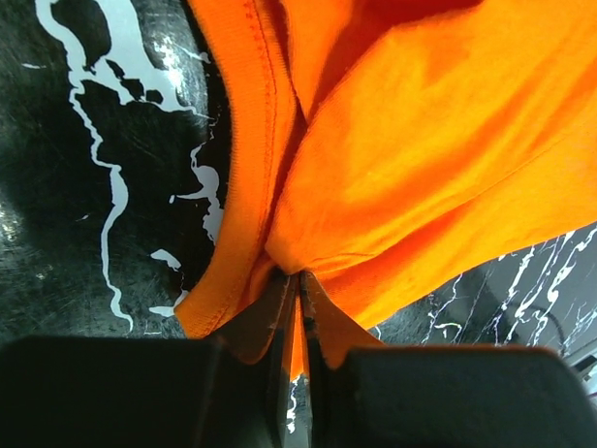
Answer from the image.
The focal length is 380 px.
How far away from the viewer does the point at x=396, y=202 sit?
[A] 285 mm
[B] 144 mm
[B]

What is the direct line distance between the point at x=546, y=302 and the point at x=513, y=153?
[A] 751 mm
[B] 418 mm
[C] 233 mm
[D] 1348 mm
[C]

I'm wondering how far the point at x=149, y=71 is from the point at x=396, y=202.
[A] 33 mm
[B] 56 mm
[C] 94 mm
[C]

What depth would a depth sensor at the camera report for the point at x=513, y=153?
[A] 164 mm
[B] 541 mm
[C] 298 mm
[A]

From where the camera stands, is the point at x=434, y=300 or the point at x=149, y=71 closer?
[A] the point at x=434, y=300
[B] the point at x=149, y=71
[B]

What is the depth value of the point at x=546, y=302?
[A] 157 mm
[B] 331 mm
[B]

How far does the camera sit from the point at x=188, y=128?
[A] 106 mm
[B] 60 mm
[A]

